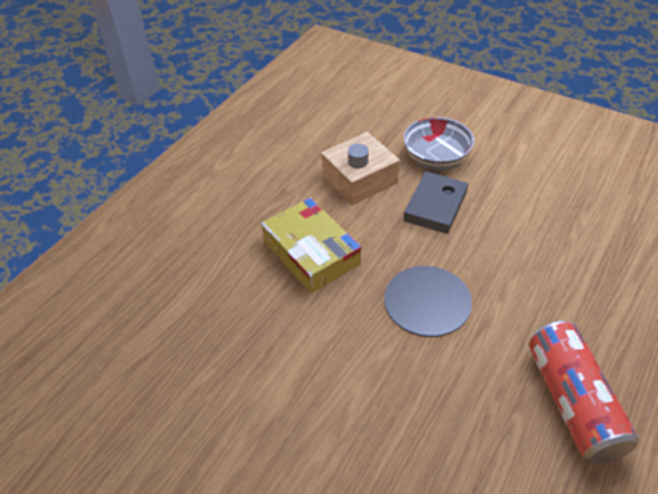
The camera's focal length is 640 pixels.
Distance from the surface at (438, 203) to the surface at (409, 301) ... 15.5 centimetres
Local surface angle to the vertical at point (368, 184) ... 0 degrees
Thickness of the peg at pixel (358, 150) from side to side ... 2.8 centimetres
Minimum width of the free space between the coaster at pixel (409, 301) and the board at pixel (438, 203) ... 6.1 centimetres
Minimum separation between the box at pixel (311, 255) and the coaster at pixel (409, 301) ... 4.4 centimetres
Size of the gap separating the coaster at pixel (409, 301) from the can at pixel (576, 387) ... 7.4 centimetres
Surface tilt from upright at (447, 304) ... 90 degrees
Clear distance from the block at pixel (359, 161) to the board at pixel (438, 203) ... 3.1 centimetres
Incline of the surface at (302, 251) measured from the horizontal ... 0 degrees
